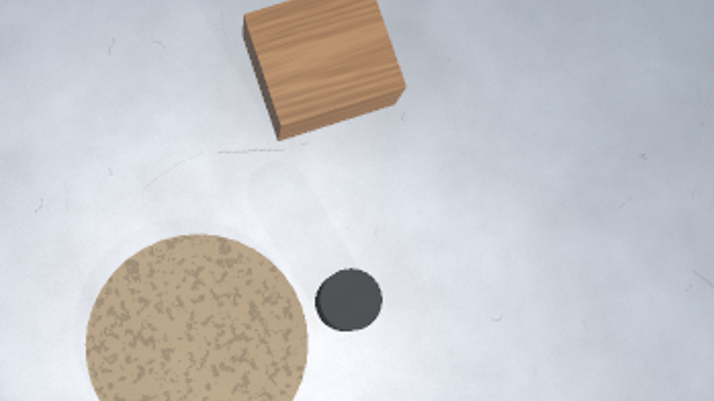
Estimate how far from the lens the cap at (348, 299) is.
A. 130.0cm
B. 71.6cm
C. 39.4cm
D. 21.7cm
-> C
Depth to point (164, 219), please.
A. 28.5cm
B. 13.3cm
C. 41.6cm
D. 19.5cm
-> C
Can you measure the cap at (348, 299) to the coaster at (197, 344)?
A. 25.8cm
B. 6.5cm
C. 16.3cm
D. 10.3cm
-> B
distance camera the block at (322, 58)
A. 40.1cm
B. 24.5cm
-> A
So how far away from us is point (494, 354) in this picture?
A. 78.2cm
B. 42.5cm
-> B
How far away does point (604, 113) sit from the point where this was shot?
A. 76.7cm
B. 44.4cm
C. 132.5cm
-> B
how far point (420, 242) from the block at (322, 58)
A. 16.5cm
B. 8.7cm
-> B
How much is the distance from point (430, 84) to point (309, 164)?
A. 3.2cm
B. 23.5cm
C. 6.2cm
D. 12.1cm
-> C
